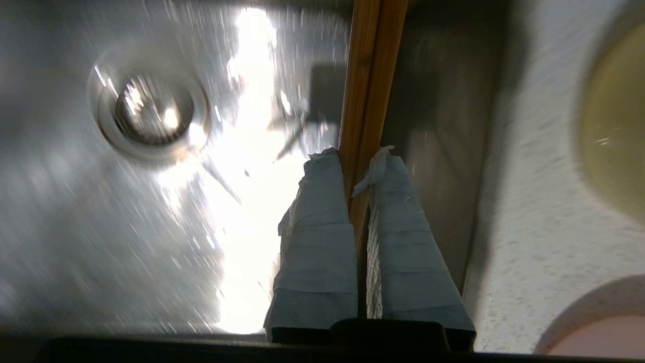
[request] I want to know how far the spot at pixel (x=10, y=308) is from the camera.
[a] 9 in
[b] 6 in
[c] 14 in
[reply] c
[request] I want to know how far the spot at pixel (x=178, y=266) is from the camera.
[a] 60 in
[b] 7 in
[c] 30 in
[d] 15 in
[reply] d
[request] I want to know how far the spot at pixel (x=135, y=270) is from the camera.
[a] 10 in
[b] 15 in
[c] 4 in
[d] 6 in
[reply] b
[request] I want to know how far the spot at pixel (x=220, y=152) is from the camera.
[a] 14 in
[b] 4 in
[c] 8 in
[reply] a
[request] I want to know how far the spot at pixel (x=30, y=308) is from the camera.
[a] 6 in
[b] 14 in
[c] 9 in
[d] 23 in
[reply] b
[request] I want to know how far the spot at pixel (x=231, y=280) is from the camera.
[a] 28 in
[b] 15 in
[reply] b
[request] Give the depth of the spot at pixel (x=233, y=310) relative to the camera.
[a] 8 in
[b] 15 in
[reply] b
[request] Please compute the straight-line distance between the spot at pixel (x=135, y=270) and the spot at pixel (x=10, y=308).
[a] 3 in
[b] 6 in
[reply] b
